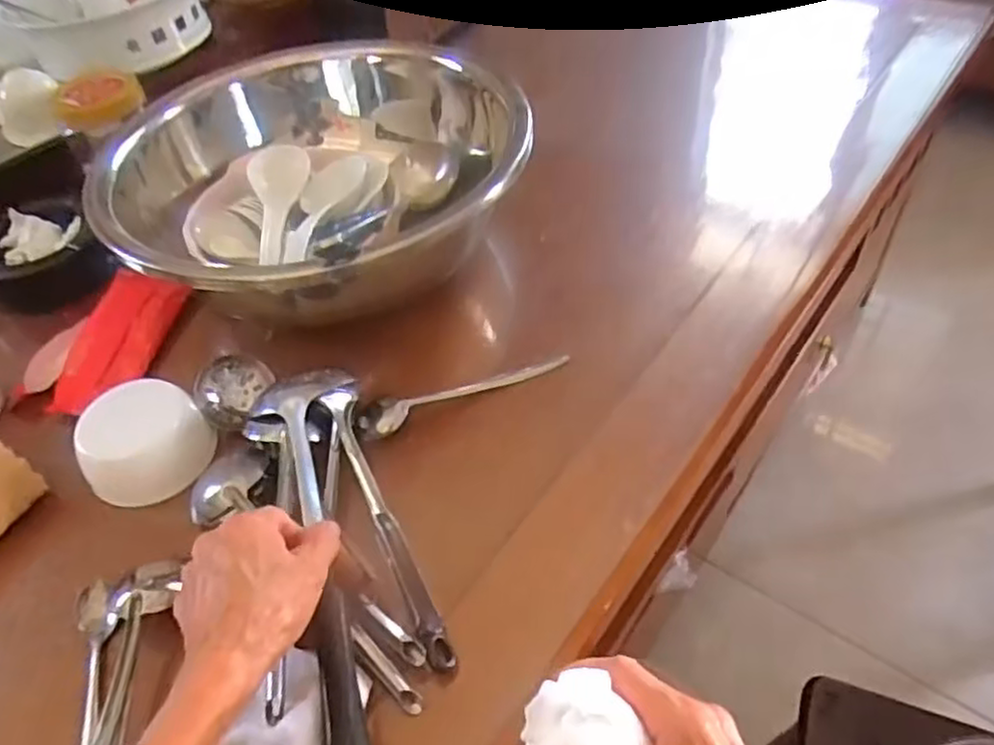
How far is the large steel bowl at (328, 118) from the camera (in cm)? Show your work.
Opposite edges: (89, 225), (534, 115)
Actual size across the line of sight ≈ 41.4 cm
Apparent size = √((534 − 89)² + (225 − 115)²) = 458 px
Focal length ≈ 710 px
Distance = focal length × actual size / apparent size = 710 × 41.4 / 458 = 64.2 cm
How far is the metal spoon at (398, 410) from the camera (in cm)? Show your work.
Opposite edges: (362, 438), (569, 355)
Actual size across the line of sight ≈ 17.6 cm
Apparent size = √((569 − 362)² + (438 − 355)²) = 223 px
Distance = focal length × actual size / apparent size = 710 × 17.6 / 223 = 56.0 cm
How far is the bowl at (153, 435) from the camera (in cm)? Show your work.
Opposite edges: (72, 442), (217, 442)
Actual size across the line of sight ≈ 10.8 cm
Apparent size = 217 − 72 = 145 px
Distance = focal length × actual size / apparent size = 710 × 10.8 / 145 = 52.9 cm
